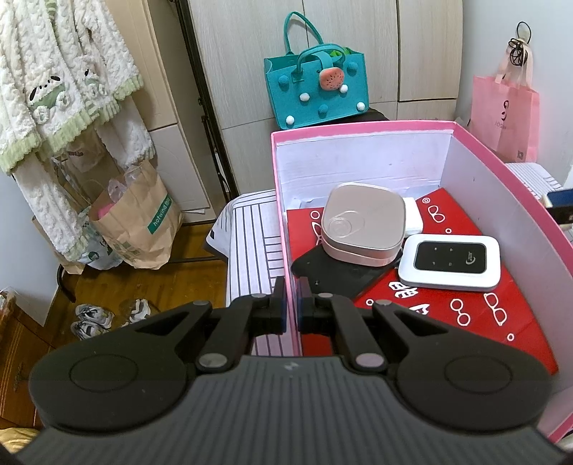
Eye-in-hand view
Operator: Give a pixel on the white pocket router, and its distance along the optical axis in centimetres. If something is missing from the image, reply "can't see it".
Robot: (449,263), 20.5 centimetres
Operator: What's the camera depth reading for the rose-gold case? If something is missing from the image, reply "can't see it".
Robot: approximately 22.1 centimetres
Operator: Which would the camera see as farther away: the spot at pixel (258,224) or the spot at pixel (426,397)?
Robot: the spot at pixel (258,224)
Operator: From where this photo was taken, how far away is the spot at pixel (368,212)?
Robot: approximately 22.9 centimetres
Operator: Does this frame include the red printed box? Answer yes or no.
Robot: yes
